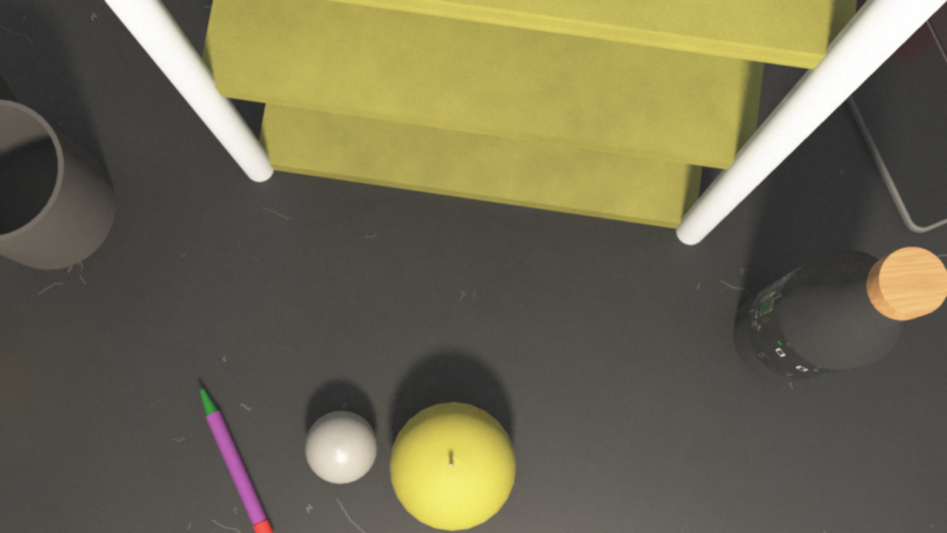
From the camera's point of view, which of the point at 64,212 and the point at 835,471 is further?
the point at 835,471

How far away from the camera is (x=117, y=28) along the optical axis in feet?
2.571

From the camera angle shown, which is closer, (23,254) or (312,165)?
(23,254)

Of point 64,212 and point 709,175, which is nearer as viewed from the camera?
point 64,212

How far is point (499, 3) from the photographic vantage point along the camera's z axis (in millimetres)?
438

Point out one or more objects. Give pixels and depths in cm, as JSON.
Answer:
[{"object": "ball", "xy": [341, 447], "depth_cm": 69.9}]

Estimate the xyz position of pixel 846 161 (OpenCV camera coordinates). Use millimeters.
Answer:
(237, -67, 768)

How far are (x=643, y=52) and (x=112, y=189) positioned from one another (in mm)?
357

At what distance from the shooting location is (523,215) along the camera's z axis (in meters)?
0.763

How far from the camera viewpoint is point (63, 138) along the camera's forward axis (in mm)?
687

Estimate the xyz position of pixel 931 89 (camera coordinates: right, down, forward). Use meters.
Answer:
(0.290, -0.112, 0.766)

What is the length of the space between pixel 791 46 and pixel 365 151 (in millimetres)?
367

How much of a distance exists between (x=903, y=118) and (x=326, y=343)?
0.390m

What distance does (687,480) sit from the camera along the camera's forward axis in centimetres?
73.7

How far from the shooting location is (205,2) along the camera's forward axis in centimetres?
78.6

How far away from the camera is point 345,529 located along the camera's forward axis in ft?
2.406

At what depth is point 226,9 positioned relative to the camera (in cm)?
60.3

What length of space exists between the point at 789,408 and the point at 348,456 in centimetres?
27.1
